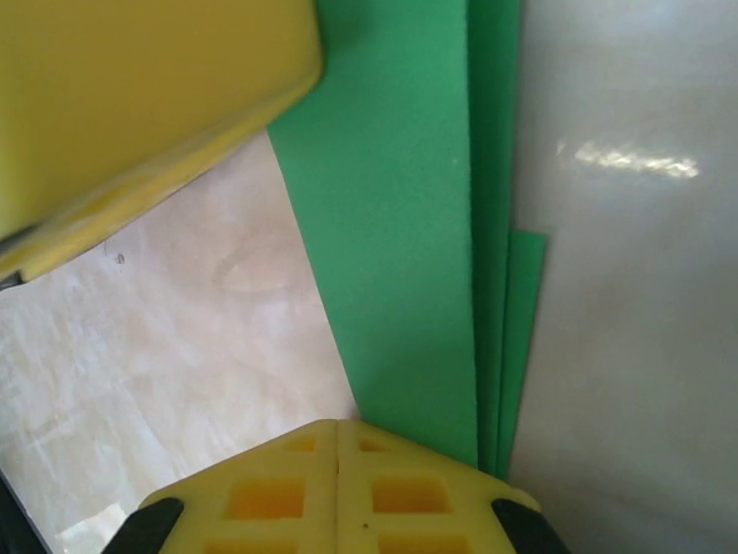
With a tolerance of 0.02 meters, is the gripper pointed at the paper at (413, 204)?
No
